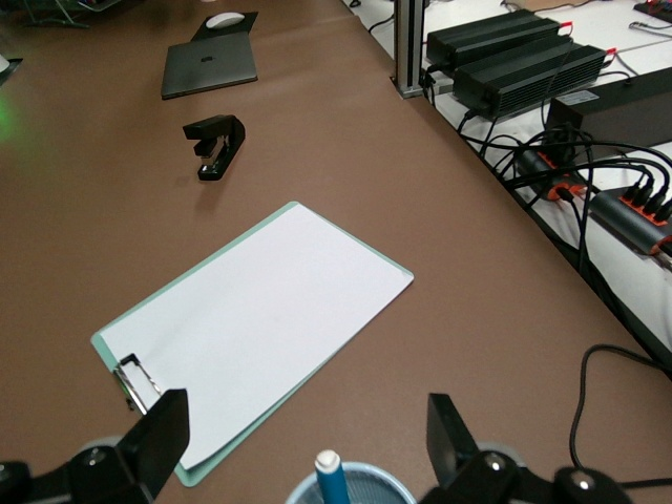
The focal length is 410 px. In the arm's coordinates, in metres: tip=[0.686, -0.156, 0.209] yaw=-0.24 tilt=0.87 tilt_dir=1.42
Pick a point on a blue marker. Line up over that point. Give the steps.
Blue marker: pixel (329, 483)
Going straight down, the gripper lands at: (333, 459)
Error right in the picture ≈ -0.004 m
Error up in the picture ≈ -0.010 m
Picture right, in the arm's axes = (cos(yaw), sin(yaw)) = (cos(-0.24), sin(-0.24)) = (0.971, -0.238)
Picture up, in the arm's axes = (-sin(yaw), cos(yaw)) = (0.238, 0.971)
Move = error right * picture right + error up * picture up = -0.004 * (0.971, -0.238) + (-0.010) * (0.238, 0.971) = (-0.006, -0.009) m
Goal = tip + move = (0.686, -0.156) + (-0.006, -0.009) = (0.680, -0.165) m
Length of the move = sqrt((-0.006)^2 + (-0.009)^2) = 0.011 m
Lined up already (within 0.02 m)? 0.011 < 0.02, so yes
